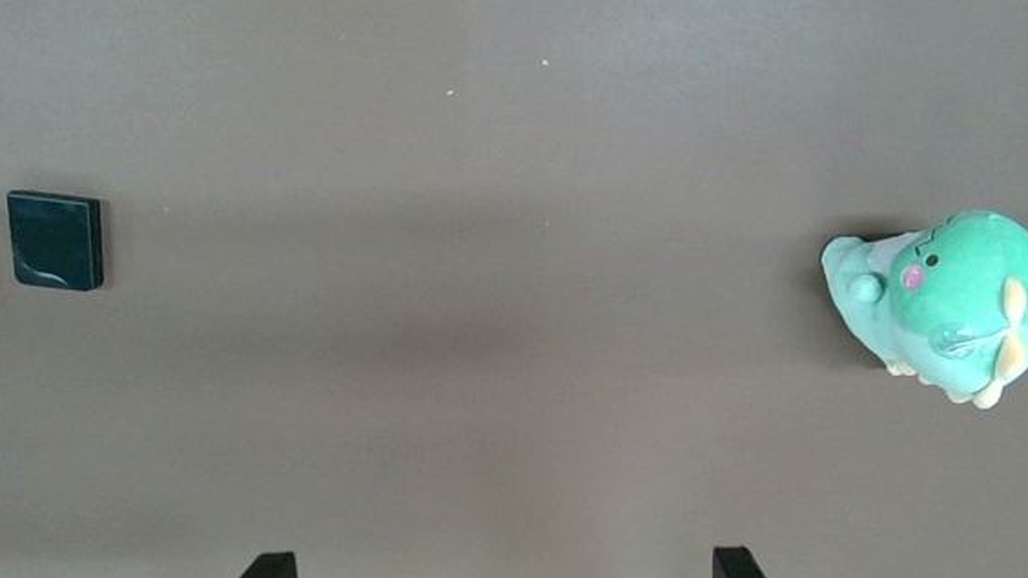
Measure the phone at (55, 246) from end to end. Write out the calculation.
Real size ≈ 8.4 cm
Edge pixels: (55, 196), (55, 289)
Size in the image = 289 − 196 = 93 px
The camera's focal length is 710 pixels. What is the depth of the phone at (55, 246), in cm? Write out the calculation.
Distance = focal length × real size ÷ size in the image = 710 × 8.4 ÷ 93 = 64.1 cm
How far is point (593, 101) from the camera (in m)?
0.59
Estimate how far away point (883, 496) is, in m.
0.68
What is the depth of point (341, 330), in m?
0.65
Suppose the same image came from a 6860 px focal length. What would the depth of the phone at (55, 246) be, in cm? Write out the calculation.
Distance = focal length × real size ÷ size in the image = 6860 × 8.4 ÷ 93 = 619.6 cm
